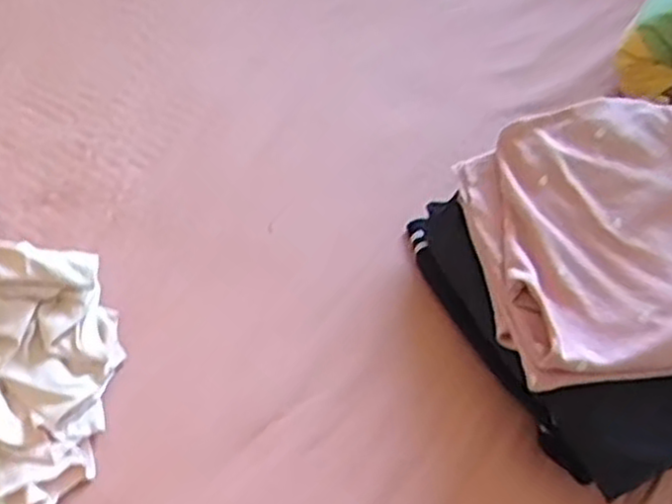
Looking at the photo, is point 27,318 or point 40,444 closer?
point 40,444

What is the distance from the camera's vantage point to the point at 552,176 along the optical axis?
2.521 ft

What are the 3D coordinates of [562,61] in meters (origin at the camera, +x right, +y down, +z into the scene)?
(0.319, -0.275, 1.146)

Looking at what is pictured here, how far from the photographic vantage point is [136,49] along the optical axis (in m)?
1.033

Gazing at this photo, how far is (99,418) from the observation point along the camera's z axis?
630 mm

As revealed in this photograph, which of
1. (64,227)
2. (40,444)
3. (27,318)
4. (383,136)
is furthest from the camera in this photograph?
(383,136)

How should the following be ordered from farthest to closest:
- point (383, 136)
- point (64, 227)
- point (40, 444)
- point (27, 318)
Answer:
1. point (383, 136)
2. point (64, 227)
3. point (27, 318)
4. point (40, 444)

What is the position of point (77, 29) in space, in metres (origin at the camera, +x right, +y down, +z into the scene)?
(-0.391, -0.338, 1.059)

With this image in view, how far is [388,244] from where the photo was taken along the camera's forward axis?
0.859 meters

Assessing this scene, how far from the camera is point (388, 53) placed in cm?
104.7

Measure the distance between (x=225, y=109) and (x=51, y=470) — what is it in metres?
0.537

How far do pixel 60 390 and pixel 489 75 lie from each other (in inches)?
29.52

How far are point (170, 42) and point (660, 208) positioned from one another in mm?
672

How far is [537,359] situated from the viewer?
661 mm

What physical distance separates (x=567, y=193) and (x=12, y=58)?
755 millimetres

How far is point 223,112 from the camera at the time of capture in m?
0.947

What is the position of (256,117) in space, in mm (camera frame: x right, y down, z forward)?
(-107, -177, 955)

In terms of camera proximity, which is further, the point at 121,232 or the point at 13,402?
the point at 121,232

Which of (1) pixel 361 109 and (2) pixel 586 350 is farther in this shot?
(1) pixel 361 109

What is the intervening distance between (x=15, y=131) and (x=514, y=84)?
68.6cm

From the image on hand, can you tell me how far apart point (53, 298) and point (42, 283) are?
0.080 feet

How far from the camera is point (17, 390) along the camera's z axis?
61.6 centimetres

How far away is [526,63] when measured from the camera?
1.119 metres
